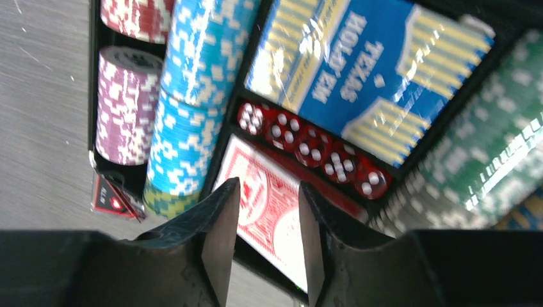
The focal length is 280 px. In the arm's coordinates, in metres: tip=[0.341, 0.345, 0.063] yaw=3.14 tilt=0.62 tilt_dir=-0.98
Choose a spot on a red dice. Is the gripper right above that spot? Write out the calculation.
Red dice: pixel (340, 166)
Where the gripper would land: (278, 172)
Offset right in the image ≈ 0.035 m
Offset up in the image ≈ 0.010 m
Image right, in the arm's axes = (cos(yaw), sin(yaw)) = (cos(3.14), sin(3.14)) = (-1.000, 0.002)
Image up, in the arm's axes = (-sin(yaw), cos(yaw)) = (-0.002, -1.000)
Move = offset right · image right + offset up · image up = 0.035 · (-1.000, 0.002) + 0.010 · (-0.002, -1.000) = (-0.035, -0.010) m
Goal = tip + move = (0.341, 0.345) + (-0.035, -0.010) = (0.306, 0.335) m
Distance to move = √((-0.035)² + (-0.010)²) = 0.036 m
Lined up (within 0.02 m)? 0.036 ≥ 0.02, so no
